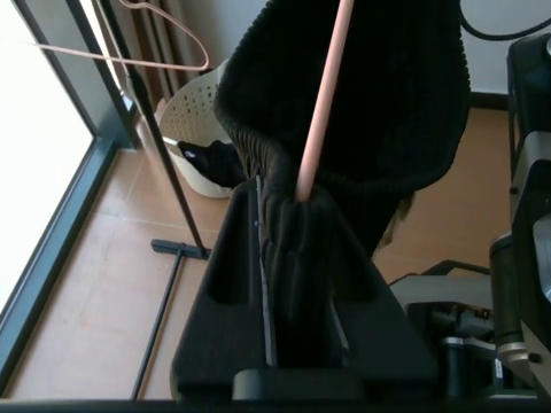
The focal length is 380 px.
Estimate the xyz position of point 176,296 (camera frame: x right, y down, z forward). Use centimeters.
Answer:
(-35.5, 32.2, 130.3)

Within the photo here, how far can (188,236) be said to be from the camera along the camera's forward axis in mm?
1424

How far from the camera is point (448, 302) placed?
106.0cm

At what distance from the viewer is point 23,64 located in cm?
118.6

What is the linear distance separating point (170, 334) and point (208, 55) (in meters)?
1.184

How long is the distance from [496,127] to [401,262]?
836mm

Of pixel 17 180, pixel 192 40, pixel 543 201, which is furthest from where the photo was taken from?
pixel 192 40

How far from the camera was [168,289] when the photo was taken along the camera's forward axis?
1306 millimetres

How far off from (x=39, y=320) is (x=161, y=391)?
20.25 inches

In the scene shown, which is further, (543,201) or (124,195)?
(124,195)

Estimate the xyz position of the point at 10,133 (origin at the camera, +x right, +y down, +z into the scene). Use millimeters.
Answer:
(-883, -244, 1179)

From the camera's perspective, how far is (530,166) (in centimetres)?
50.1

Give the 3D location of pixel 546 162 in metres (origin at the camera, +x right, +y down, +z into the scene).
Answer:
(0.348, -0.057, 0.496)

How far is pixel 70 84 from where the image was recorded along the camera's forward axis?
1.386m

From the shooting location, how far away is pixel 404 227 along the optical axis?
1423 mm

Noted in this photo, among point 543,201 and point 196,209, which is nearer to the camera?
point 543,201

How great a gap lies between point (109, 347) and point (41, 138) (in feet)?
2.640

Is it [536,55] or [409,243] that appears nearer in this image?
[536,55]

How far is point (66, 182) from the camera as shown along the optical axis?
1493mm

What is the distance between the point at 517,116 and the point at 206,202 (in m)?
1.144

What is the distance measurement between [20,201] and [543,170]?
1.470 metres

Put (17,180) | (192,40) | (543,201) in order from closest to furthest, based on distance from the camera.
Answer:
(543,201)
(17,180)
(192,40)

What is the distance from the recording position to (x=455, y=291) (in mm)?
1063
